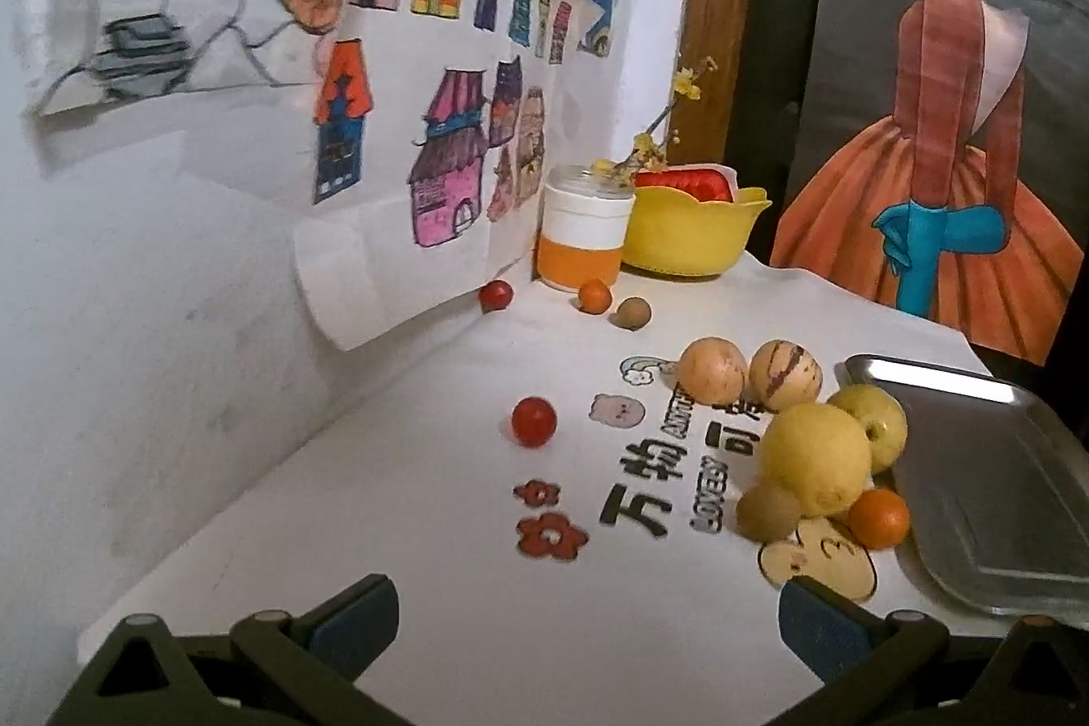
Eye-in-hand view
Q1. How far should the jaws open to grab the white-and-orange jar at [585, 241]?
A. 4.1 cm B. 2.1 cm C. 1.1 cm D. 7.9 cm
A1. D

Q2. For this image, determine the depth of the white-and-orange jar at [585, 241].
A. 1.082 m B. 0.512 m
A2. B

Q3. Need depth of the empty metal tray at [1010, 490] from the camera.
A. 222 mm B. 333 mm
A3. B

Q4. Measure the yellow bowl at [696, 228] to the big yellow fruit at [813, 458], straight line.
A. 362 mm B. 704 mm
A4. A

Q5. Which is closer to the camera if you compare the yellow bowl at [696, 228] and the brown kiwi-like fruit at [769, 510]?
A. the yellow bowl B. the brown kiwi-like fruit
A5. B

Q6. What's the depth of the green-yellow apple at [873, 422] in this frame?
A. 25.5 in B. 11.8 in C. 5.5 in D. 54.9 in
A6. B

